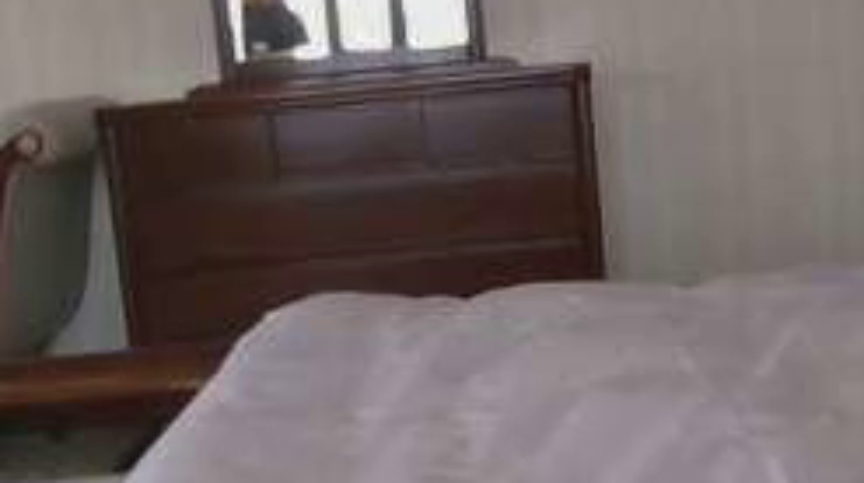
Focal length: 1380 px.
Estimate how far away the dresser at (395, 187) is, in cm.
327.4
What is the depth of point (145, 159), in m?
3.253
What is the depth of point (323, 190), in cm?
326.8
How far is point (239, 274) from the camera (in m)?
3.285
